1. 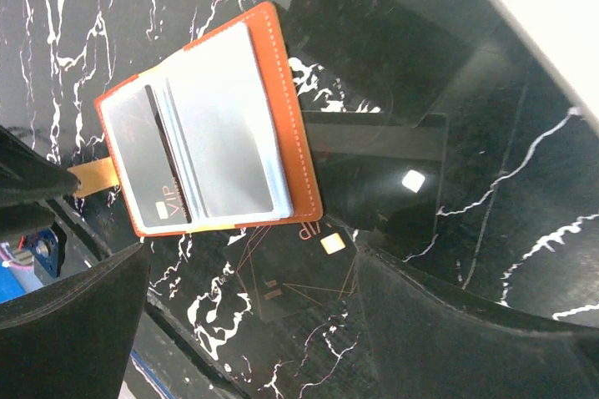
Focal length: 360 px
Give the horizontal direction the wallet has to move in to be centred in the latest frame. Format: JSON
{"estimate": "right"}

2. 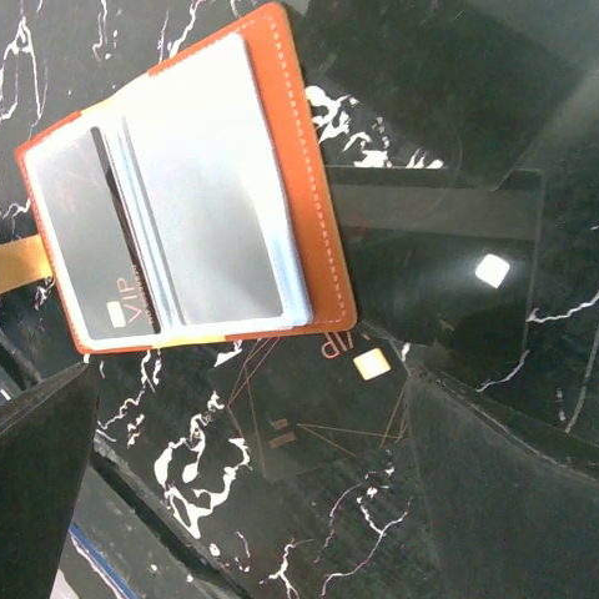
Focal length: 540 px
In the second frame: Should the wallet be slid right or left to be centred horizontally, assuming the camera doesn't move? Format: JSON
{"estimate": "right"}

